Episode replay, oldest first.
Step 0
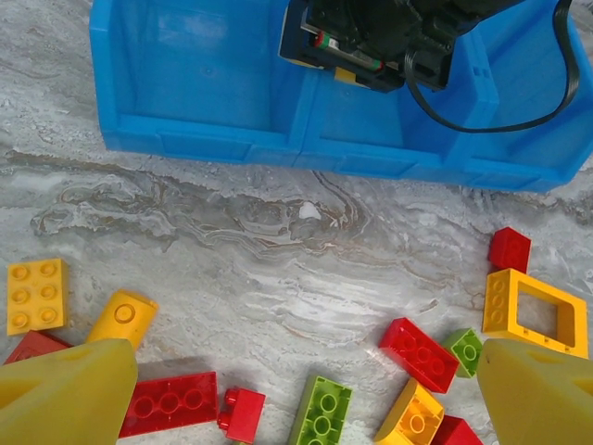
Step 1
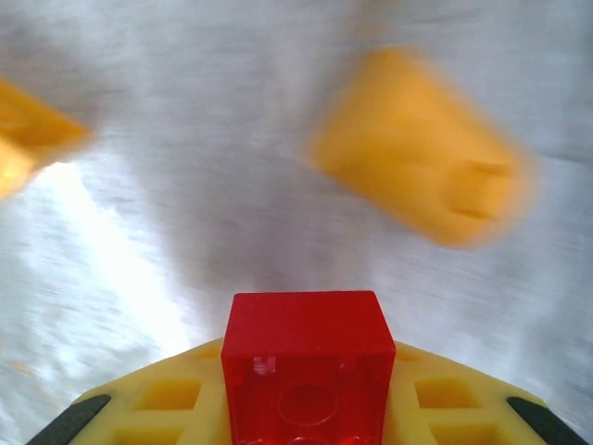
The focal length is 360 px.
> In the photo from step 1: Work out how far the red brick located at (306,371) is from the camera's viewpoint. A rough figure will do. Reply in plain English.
It's about 7 centimetres away.
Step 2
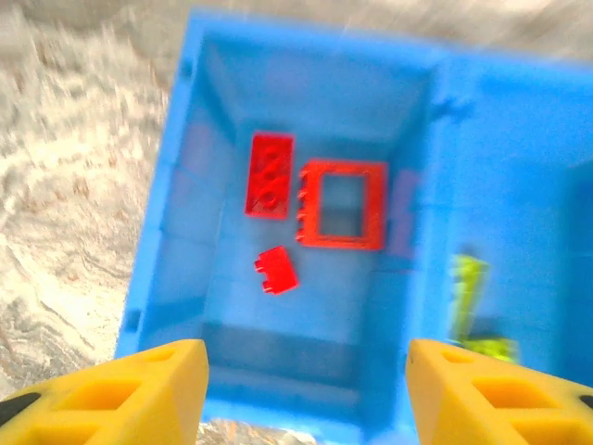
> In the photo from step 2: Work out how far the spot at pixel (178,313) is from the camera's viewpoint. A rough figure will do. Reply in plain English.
About 22 centimetres from the camera.
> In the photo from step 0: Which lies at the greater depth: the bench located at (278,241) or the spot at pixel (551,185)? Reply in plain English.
the spot at pixel (551,185)
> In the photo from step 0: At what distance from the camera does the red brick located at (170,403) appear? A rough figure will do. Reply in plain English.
Roughly 25 centimetres from the viewpoint.
